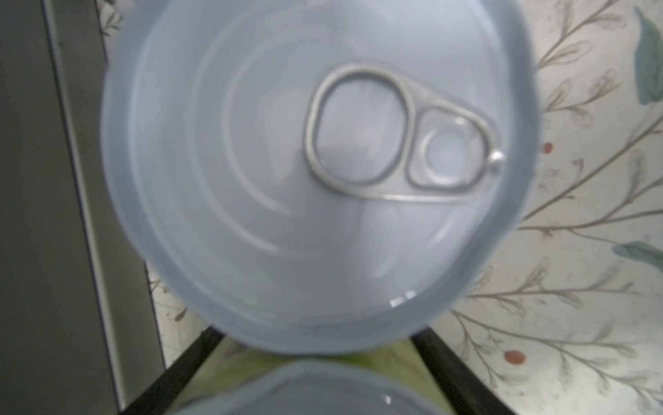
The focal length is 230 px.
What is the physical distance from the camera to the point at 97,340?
0.086 meters

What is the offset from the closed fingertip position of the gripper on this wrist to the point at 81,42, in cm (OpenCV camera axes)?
(-10.1, -11.4, 0.5)

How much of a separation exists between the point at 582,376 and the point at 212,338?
0.144 m

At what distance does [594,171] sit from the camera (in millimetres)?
91

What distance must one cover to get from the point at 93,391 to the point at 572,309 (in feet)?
0.597

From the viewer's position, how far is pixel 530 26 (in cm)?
9.3

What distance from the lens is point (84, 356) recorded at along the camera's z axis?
8.1cm

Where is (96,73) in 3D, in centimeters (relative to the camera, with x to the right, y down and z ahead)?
(-9.9, -5.4, 10.3)

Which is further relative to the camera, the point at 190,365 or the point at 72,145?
the point at 72,145

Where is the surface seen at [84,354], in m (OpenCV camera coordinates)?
(-0.082, 0.050, 0.081)

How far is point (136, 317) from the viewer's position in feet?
0.327

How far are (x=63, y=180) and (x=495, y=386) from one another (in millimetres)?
184

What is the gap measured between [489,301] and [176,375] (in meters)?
0.114

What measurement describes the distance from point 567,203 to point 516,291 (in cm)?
3.8

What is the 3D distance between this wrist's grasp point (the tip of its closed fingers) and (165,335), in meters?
0.072

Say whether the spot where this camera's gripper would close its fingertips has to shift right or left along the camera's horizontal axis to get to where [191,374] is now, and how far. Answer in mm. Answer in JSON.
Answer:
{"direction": "left", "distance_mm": 35}

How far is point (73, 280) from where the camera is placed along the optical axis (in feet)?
0.269

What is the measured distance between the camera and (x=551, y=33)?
92mm

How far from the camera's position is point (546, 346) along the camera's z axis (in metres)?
0.094

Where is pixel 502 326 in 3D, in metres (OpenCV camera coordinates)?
(0.075, 0.048, 0.095)

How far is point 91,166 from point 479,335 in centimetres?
17.2

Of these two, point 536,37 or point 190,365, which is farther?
point 536,37

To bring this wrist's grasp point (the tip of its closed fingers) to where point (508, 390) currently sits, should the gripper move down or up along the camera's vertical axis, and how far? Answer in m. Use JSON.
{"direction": "down", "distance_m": 0.022}

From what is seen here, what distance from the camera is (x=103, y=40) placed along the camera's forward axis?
108 millimetres

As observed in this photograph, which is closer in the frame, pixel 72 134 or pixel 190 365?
pixel 190 365
